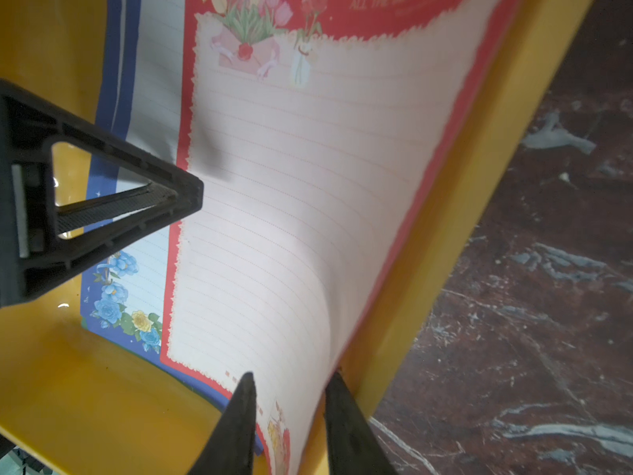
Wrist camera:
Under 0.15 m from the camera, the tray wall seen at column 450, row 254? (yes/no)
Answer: yes
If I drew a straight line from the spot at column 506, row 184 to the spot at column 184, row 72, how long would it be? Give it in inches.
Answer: Around 6.5 in, point to point.
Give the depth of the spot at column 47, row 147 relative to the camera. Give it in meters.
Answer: About 0.074 m.
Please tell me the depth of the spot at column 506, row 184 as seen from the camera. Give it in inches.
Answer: Around 5.2 in.
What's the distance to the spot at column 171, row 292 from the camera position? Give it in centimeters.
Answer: Looks like 18.0 cm.
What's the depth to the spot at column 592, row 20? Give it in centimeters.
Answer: The camera is 11.1 cm from the spot at column 592, row 20.
